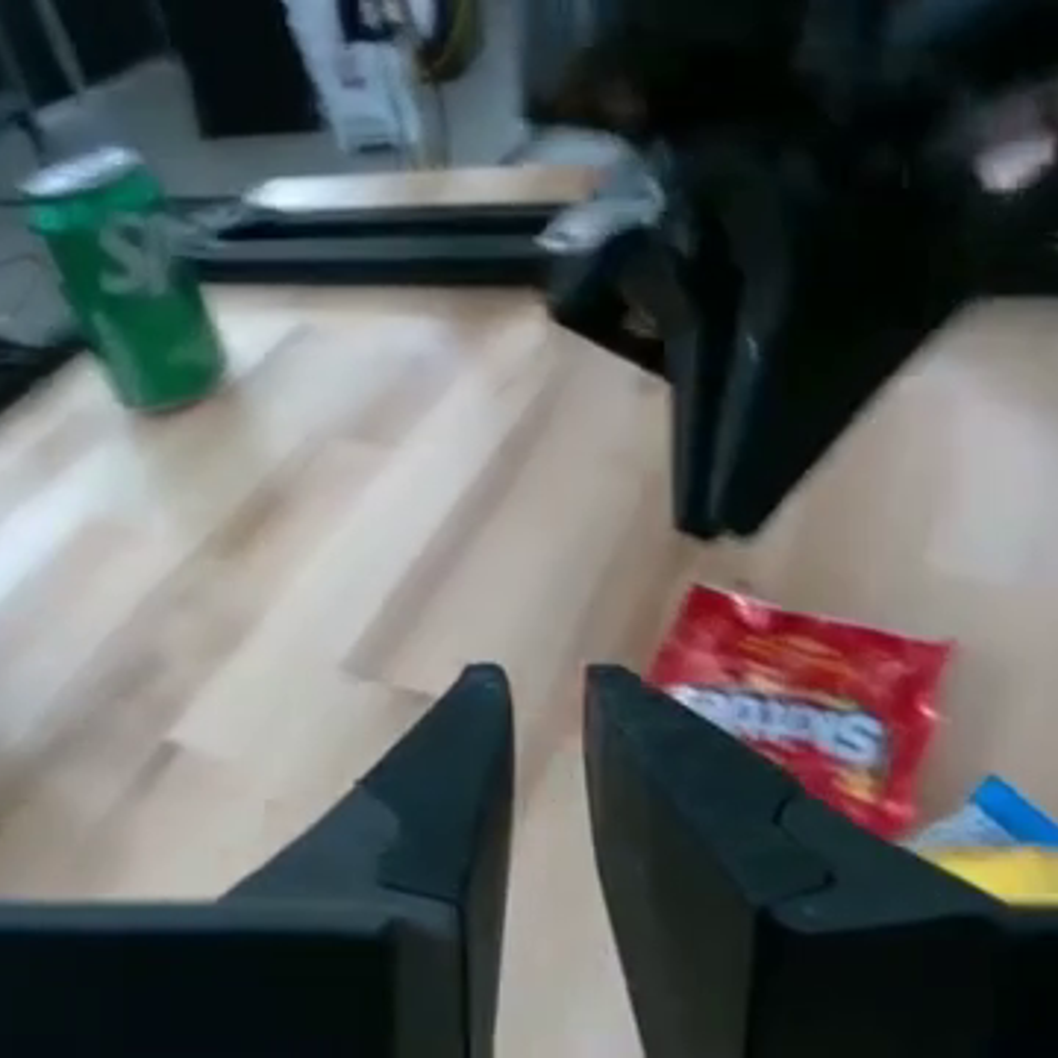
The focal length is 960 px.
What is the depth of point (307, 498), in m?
0.416
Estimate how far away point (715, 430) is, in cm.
23.7
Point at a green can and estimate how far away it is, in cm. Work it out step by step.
Location: (95, 201)
Endpoints: (73, 158), (190, 402)
Size in pixels = √((190 - 73)² + (402 - 158)²) = 271 px
Physical size ≈ 12.7 cm
Depth = focal length · physical size / size in pixels = 960 · 12.7 / 271 = 45.0 cm
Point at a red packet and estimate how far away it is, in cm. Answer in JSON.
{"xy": [815, 686], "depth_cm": 27.5}
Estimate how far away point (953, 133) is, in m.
0.181
